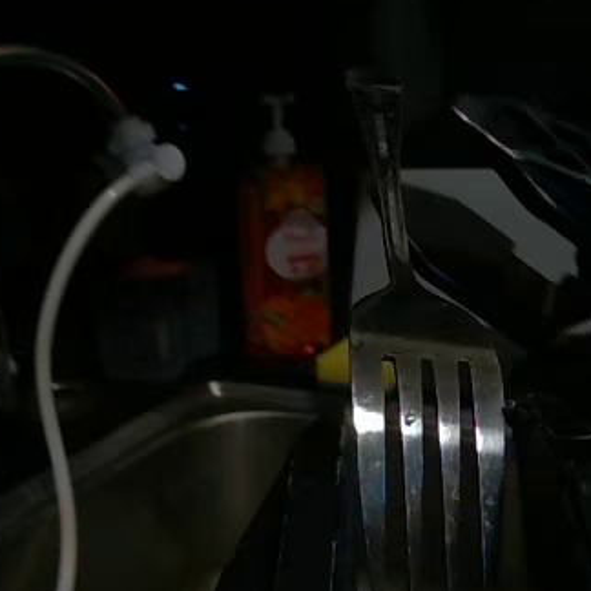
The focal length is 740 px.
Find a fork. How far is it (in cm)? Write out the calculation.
Position in the image: (411, 329)
Endpoints: (351, 345), (491, 340)
Apparent span = √((491 − 351)² + (345 − 340)²) = 140 px
True span ≈ 2.1 cm
Distance from the camera = focal length × true span ÷ apparent span = 740 × 2.1 ÷ 140 = 11.1 cm
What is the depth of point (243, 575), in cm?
7.4
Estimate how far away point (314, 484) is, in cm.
8.4
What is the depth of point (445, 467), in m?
0.100
